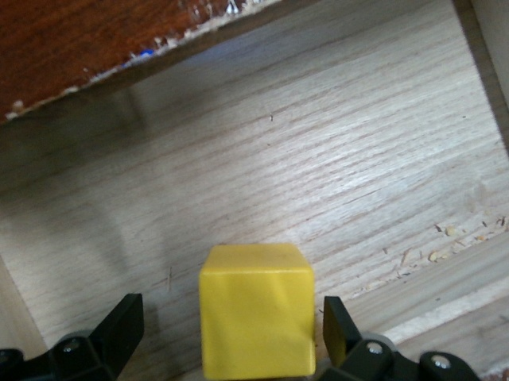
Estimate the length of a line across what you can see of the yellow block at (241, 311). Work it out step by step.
Real span ≈ 4.8 cm
Endpoints: (201, 313), (314, 310)
Span in pixels = sqrt((314 - 201)^2 + (313 - 310)^2) = 113 px
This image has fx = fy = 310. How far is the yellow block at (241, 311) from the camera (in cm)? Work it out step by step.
Distance = focal length * real span / span in pixels = 310 * 4.8 / 113 = 13.2 cm
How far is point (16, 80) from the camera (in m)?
0.086
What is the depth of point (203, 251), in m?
0.178
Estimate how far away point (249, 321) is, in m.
0.131
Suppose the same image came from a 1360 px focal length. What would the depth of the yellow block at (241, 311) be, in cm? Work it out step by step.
Distance = focal length * real span / span in pixels = 1360 * 4.8 / 113 = 57.8 cm
